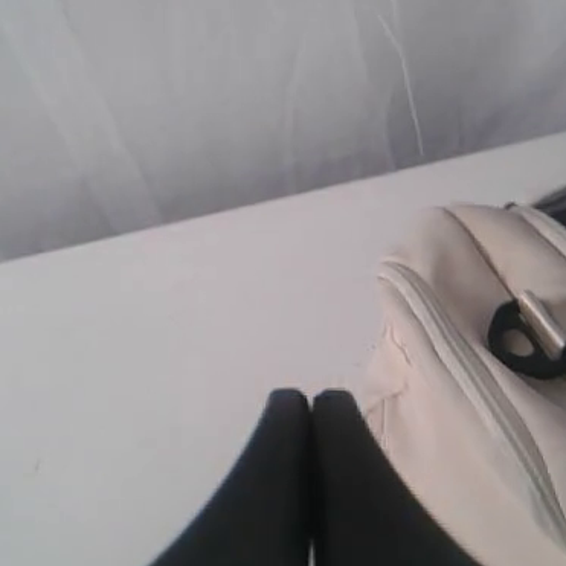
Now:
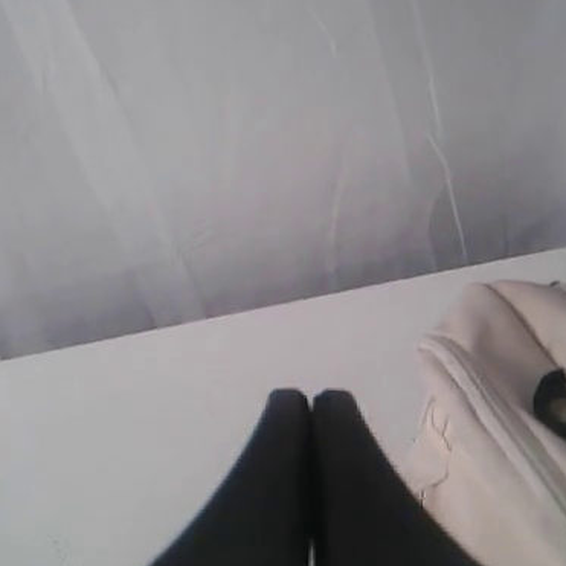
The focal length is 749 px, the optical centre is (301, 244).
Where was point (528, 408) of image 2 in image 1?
[484, 341]
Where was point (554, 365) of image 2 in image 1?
[508, 294]
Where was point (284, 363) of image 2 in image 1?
[245, 269]
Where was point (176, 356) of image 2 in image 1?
[136, 263]
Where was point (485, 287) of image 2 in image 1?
[443, 211]
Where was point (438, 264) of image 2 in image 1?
[395, 161]
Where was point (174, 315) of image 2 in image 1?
[132, 219]
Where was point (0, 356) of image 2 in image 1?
out of view
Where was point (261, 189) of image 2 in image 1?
[214, 91]
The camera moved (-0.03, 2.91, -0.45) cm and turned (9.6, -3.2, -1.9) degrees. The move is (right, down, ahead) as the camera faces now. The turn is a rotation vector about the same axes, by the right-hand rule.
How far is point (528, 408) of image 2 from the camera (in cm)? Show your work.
Same point in image 1: (484, 341)
Lens distortion: small
Without the rotation = (484, 341) rotated by (-9.6, 3.2, 1.9) degrees = (531, 483)
Disparity in y = 483 - 408 = 75 px
Pixels from centre = 483 - 244 = 239 px
Depth = (focal length * move down - pixels from centre * move ahead) / disparity = (749 * 2.91 - 239 * (-0.45)) / 75 = (2179.59 - (-107.55)) / 75 = 2287.14 / 75 = 30.5 cm
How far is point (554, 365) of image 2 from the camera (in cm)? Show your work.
Same point in image 1: (508, 294)
Lens distortion: small
Without the rotation = (508, 294) rotated by (-9.6, 3.2, 1.9) degrees = (556, 433)
Disparity in y = 433 - 365 = 68 px
Pixels from centre = 433 - 244 = 189 px
Depth = (focal length * move down - pixels from centre * move ahead) / disparity = (749 * 2.91 - 189 * (-0.45)) / 68 = (2179.59 - (-85.05)) / 68 = 2264.64 / 68 = 33.3 cm
